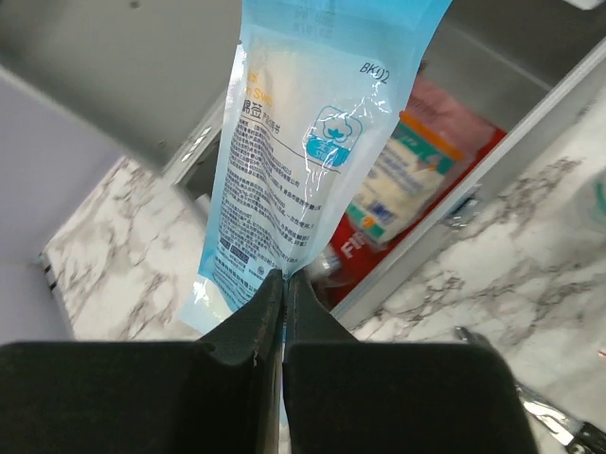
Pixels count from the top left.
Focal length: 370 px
<question>Which sits further from the lens, the spot at (408, 74) or the spot at (563, 344)?
A. the spot at (408, 74) B. the spot at (563, 344)</question>
<answer>B.</answer>
<question>From this vantage point, how far off is the spot at (560, 409)?
A. 14.4 inches B. 7.2 inches C. 10.2 inches D. 5.1 inches</question>
<answer>C.</answer>
<question>Does the spot at (40, 320) appear deeper in the image than the spot at (501, 88)?
A. No B. Yes</question>
<answer>B.</answer>
<question>depth of the spot at (513, 367)
A. 10.8 inches B. 5.4 inches C. 21.6 inches D. 43.2 inches</question>
<answer>A.</answer>
<question>Estimate how far from the lens the spot at (133, 277) is.
A. 9.8 inches B. 17.6 inches C. 31.9 inches D. 5.4 inches</question>
<answer>B.</answer>
<question>Please compute the straight-line distance between the spot at (560, 409) and the spot at (133, 277).
A. 17.2 inches B. 27.4 inches C. 10.8 inches</question>
<answer>A.</answer>
<question>Give the 3D distance separating the spot at (408, 74) and the spot at (40, 320).
A. 5.9 inches B. 9.3 inches C. 23.6 inches D. 14.8 inches</question>
<answer>C.</answer>
